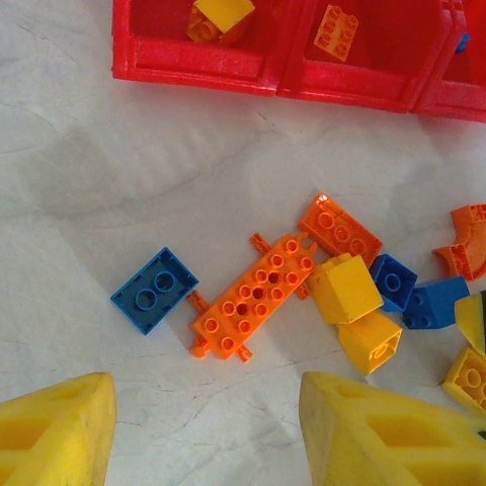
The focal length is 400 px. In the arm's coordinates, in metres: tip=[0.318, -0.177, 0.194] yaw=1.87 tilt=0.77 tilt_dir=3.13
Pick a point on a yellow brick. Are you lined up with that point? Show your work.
Yellow brick: at (341, 284)
Where the gripper would land, going straight down: (127, 370)
Error right in the picture ≈ 0.139 m
Error up in the picture ≈ 0.056 m
Picture right, in the arm's axes = (cos(yaw), sin(yaw)) = (cos(1.87), sin(1.87)) = (-0.295, 0.956)
Picture up, in the arm's axes = (-sin(yaw), cos(yaw)) = (-0.956, -0.295)
Move = error right · picture right + error up · picture up = 0.139 · (-0.295, 0.956) + 0.056 · (-0.956, -0.295) = (-0.095, 0.116) m
Goal = tip + move = (0.318, -0.177) + (-0.095, 0.116) = (0.223, -0.061) m
Distance to move = √((-0.095)² + 0.116²) = 0.150 m
Lined up (within 0.02 m)? 0.150 ≥ 0.02, so no
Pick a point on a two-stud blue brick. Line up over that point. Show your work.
Two-stud blue brick: at (430, 306)
Where the gripper would land, going straight down: (127, 370)
Error right in the picture ≈ 0.212 m
Error up in the picture ≈ 0.042 m
Picture right, in the arm's axes = (cos(yaw), sin(yaw)) = (cos(1.87), sin(1.87)) = (-0.295, 0.956)
Picture up, in the arm's axes = (-sin(yaw), cos(yaw)) = (-0.956, -0.295)
Move = error right · picture right + error up · picture up = 0.212 · (-0.295, 0.956) + 0.042 · (-0.956, -0.295) = (-0.103, 0.190) m
Goal = tip + move = (0.318, -0.177) + (-0.103, 0.190) = (0.215, 0.013) m
Distance to move = √((-0.103)² + 0.190²) = 0.216 m
Lined up to begin with (within 0.02 m)? 0.216 ≥ 0.02, so no
